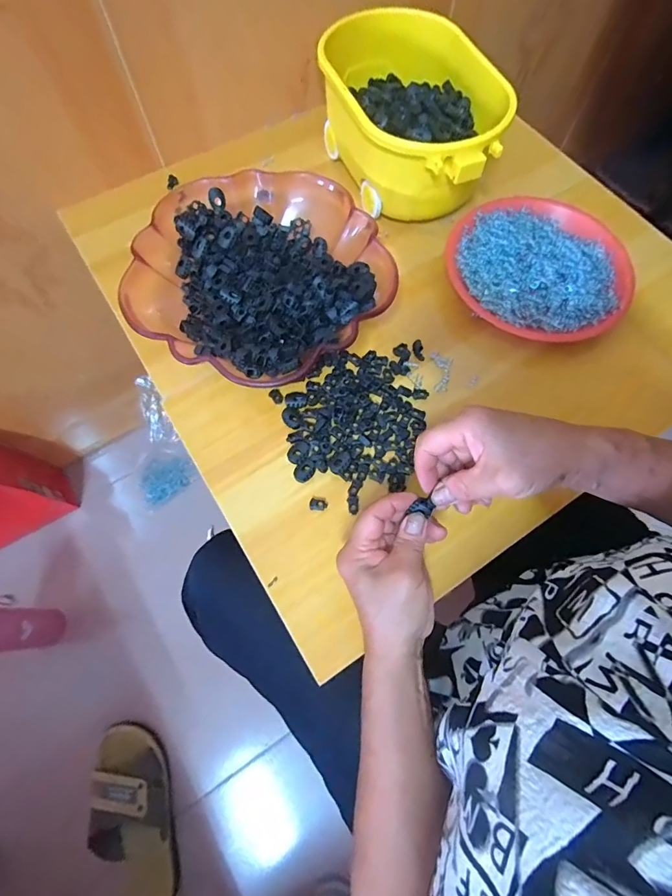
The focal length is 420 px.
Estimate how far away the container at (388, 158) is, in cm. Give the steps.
Edge pixels: (416, 9), (416, 221)
Real span ≈ 24.0 cm
Span in pixels = 221 - 9 = 212 px
Distance = focal length · real span / span in pixels = 420 · 24.0 / 212 = 47.5 cm
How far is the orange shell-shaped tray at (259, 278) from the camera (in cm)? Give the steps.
Edge pixels: (120, 280), (399, 280)
Real span ≈ 28.5 cm
Span in pixels = 399 - 120 = 279 px
Distance = focal length · real span / span in pixels = 420 · 28.5 / 279 = 42.9 cm
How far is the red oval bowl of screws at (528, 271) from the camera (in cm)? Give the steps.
Edge pixels: (446, 267), (633, 267)
Real span ≈ 20.4 cm
Span in pixels = 633 - 446 = 187 px
Distance = focal length · real span / span in pixels = 420 · 20.4 / 187 = 45.8 cm
